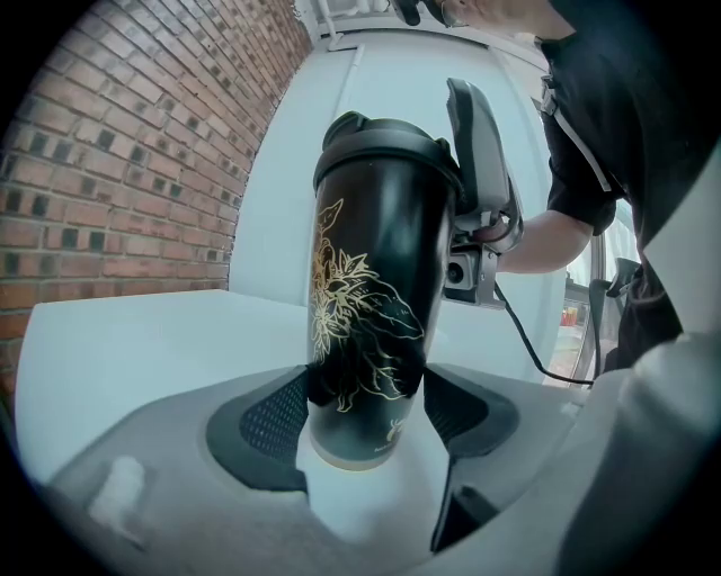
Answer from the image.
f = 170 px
Which object lies further away from the lens, the black travel cup at pixel column 372, row 282 or the surface at column 278, row 249? Answer in a sentence.
Answer:
The surface at column 278, row 249 sits farther back.
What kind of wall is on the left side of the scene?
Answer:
It is a wall of reddish brick.
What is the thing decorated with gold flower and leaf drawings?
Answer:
It is a black travel cup with a lid.
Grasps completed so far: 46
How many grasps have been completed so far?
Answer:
So far, 46 grasps have been completed.
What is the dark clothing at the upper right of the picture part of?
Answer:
A person's outfit
